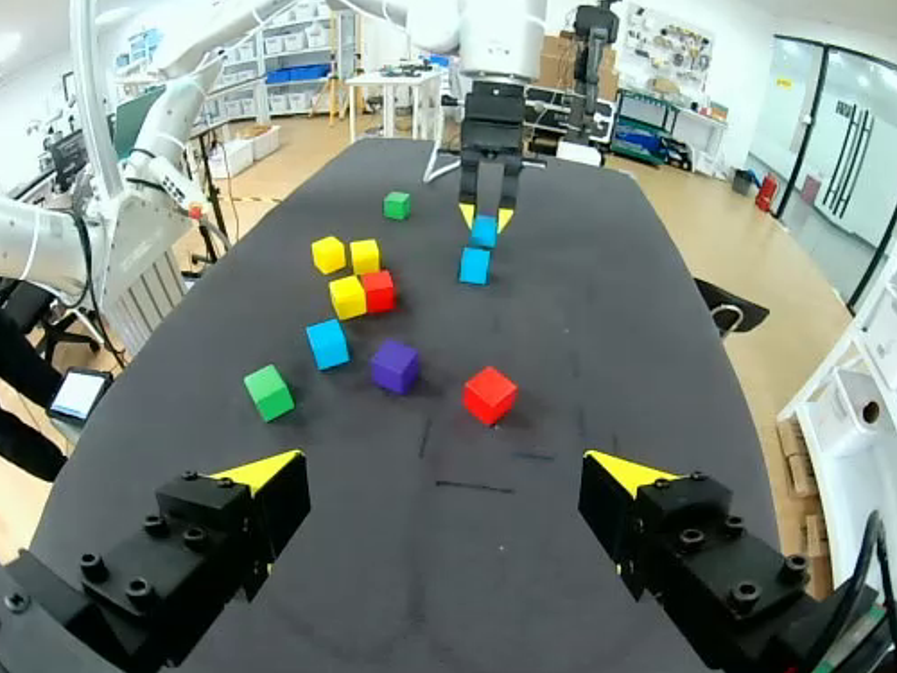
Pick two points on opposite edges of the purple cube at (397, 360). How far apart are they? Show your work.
True size ≈ 4.0 cm
Endpoints: (384, 388), (405, 346)
Apparent size = √((405 - 384)² + (388 - 346)²) = 47 px
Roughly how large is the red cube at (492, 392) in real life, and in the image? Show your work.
True size ≈ 3.9 cm
Endpoints: (472, 413), (506, 378)
Apparent size = √((506 - 472)² + (413 - 378)²) = 49 px
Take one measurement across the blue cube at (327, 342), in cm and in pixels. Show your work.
True size ≈ 3.8 cm
Endpoints: (322, 324), (335, 365)
Apparent size = √((335 - 322)² + (365 - 324)²) = 43 px
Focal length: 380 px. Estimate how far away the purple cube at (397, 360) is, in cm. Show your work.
Distance from the camera = focal length × true size / apparent size = 380 × 4.0 / 47 = 32.3 cm
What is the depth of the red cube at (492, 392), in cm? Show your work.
Distance from the camera = focal length × true size / apparent size = 380 × 3.9 / 49 = 30.2 cm
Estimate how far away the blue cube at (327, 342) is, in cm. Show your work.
Distance from the camera = focal length × true size / apparent size = 380 × 3.8 / 43 = 33.6 cm
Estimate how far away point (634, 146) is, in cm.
343.7
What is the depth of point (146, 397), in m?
0.278
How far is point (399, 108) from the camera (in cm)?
355.1
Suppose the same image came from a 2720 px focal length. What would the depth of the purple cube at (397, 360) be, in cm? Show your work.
Distance from the camera = focal length × true size / apparent size = 2720 × 4.0 / 47 = 231.5 cm
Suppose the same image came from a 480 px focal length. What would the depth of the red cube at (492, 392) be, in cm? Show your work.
Distance from the camera = focal length × true size / apparent size = 480 × 3.9 / 49 = 38.2 cm
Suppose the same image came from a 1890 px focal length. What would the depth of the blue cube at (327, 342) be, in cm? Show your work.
Distance from the camera = focal length × true size / apparent size = 1890 × 3.8 / 43 = 167.0 cm
